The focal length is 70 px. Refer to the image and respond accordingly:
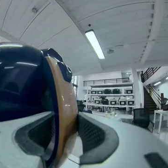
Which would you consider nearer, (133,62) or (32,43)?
(32,43)

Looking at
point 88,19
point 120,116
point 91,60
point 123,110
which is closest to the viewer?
point 88,19

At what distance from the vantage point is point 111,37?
1773 mm

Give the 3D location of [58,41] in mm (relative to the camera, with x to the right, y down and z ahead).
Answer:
(-752, -1336, 1847)

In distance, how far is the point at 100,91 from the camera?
304.1 cm

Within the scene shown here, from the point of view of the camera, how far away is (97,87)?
3324 millimetres

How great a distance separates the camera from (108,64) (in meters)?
3.266

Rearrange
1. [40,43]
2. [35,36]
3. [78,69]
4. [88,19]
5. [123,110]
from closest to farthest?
[88,19]
[35,36]
[40,43]
[78,69]
[123,110]

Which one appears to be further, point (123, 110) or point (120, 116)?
point (123, 110)

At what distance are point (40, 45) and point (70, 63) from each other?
1.589 metres

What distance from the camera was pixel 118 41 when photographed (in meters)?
1.867

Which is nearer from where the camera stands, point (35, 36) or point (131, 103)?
point (35, 36)

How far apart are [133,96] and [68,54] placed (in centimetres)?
307.3

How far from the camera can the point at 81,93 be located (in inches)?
283.95

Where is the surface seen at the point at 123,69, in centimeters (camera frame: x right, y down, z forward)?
(189.4, -66.1, 315.5)

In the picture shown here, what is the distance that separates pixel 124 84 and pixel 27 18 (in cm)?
381.1

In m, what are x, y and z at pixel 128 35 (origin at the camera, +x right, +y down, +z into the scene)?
(1.345, -1.312, 1.638)

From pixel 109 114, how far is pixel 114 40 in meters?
2.284

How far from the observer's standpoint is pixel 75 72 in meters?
4.110

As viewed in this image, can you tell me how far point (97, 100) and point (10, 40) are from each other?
13.188ft

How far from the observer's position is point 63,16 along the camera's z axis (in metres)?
1.101

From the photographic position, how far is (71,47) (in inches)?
85.06

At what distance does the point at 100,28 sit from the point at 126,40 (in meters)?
0.910
